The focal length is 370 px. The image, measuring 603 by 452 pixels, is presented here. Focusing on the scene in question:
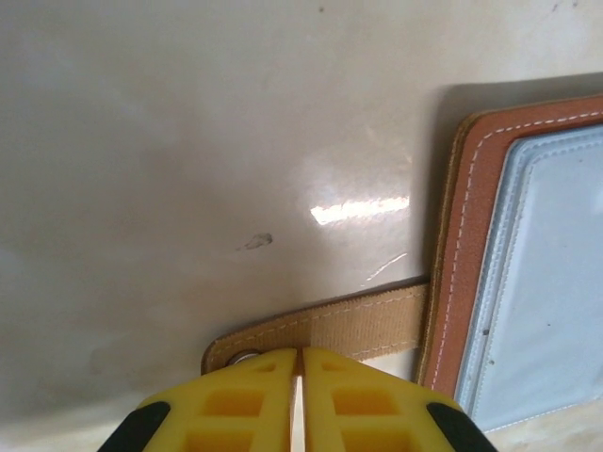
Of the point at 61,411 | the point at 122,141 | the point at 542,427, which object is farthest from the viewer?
the point at 542,427

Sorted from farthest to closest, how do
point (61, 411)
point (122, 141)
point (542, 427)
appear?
point (542, 427)
point (61, 411)
point (122, 141)

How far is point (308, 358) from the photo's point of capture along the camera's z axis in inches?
3.23

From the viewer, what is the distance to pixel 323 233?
0.079m

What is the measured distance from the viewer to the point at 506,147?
2.95 inches

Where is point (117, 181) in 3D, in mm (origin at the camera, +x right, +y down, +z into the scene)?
(-30, -8, 62)

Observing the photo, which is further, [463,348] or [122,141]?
[463,348]

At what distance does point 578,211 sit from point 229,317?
0.083 meters

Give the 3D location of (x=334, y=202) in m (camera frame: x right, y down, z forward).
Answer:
(0.008, -0.005, 0.076)

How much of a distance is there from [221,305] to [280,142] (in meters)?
0.037

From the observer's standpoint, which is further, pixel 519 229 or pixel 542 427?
pixel 542 427

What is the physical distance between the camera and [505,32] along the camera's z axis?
7.0cm

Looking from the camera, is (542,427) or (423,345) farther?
(542,427)

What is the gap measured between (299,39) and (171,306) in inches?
2.21

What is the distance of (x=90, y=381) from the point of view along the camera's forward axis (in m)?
0.079

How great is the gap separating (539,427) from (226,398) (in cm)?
15.1

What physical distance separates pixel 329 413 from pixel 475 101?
66 mm

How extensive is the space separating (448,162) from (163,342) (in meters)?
0.072

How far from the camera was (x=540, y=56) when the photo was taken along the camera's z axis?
0.243ft

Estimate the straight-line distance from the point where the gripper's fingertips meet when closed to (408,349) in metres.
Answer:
0.032

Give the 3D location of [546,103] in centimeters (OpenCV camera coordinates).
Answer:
(5.3, -2.6, 7.7)

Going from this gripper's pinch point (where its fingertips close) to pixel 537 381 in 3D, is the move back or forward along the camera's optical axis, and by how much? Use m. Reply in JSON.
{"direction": "forward", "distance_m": 0.018}

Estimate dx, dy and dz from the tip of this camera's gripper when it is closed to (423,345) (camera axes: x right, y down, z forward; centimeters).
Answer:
(3.4, -0.3, 0.7)

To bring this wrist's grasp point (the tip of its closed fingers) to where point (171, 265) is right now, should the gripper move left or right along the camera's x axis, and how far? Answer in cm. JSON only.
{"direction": "left", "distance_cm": 2.5}

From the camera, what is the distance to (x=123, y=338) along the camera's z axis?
0.251ft

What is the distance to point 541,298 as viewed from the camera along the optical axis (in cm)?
9.5

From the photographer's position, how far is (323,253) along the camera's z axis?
8.1cm
